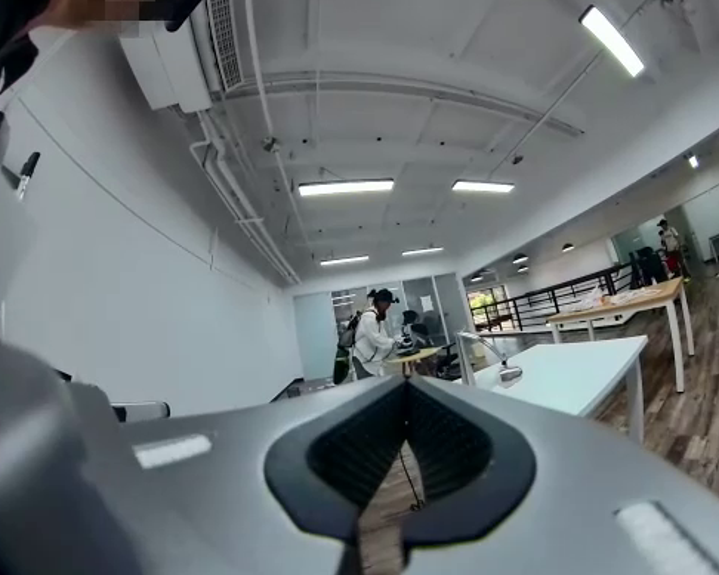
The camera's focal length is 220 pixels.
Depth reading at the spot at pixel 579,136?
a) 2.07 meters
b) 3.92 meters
a
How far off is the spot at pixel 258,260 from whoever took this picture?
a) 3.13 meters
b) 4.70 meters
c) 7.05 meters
b
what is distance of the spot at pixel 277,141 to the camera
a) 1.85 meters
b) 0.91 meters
a
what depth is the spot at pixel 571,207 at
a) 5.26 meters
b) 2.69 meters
b
